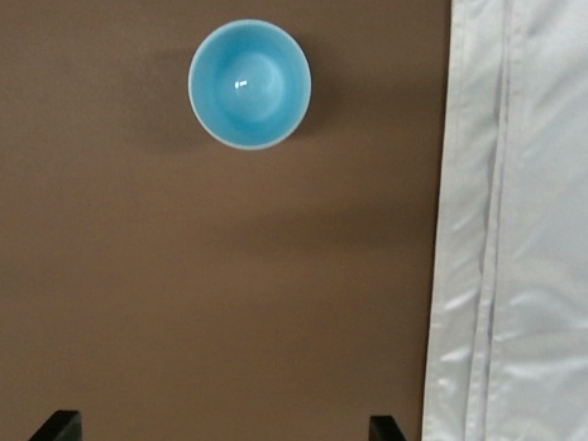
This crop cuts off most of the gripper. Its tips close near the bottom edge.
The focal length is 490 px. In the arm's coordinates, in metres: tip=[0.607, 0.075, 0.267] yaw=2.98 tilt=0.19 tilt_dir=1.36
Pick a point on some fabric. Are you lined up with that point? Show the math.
Fabric: pixel (540, 398)
Spot straight below the gripper: (247, 240)
Offset right in the picture ≈ 0.276 m
Offset up in the picture ≈ -0.162 m
Picture right, in the arm's axes = (cos(yaw), sin(yaw)) = (cos(2.98), sin(2.98)) = (-0.987, 0.161)
Picture up, in the arm's axes = (-sin(yaw), cos(yaw)) = (-0.161, -0.987)
Move = offset right × picture right + offset up × picture up = 0.276 × (-0.987, 0.161) + (-0.162) × (-0.161, -0.987) = (-0.246, 0.204) m
Goal = tip + move = (0.607, 0.075) + (-0.246, 0.204) = (0.361, 0.279) m
Distance to move = √((-0.246)² + 0.204²) = 0.320 m
Lined up (within 0.02 m)? 0.320 ≥ 0.02, so no
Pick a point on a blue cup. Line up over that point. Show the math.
Blue cup: pixel (248, 76)
Spot straight below the gripper: (247, 240)
Offset right in the picture ≈ 0.005 m
Offset up in the picture ≈ 0.132 m
Picture right, in the arm's axes = (cos(yaw), sin(yaw)) = (cos(2.98), sin(2.98)) = (-0.987, 0.161)
Picture up, in the arm's axes = (-sin(yaw), cos(yaw)) = (-0.161, -0.987)
Move = offset right × picture right + offset up × picture up = 0.005 × (-0.987, 0.161) + 0.132 × (-0.161, -0.987) = (-0.026, -0.129) m
Goal = tip + move = (0.607, 0.075) + (-0.026, -0.129) = (0.581, -0.054) m
Distance to move = √((-0.026)² + (-0.129)²) = 0.132 m
Lined up already (within 0.02 m)? 0.132 ≥ 0.02, so no
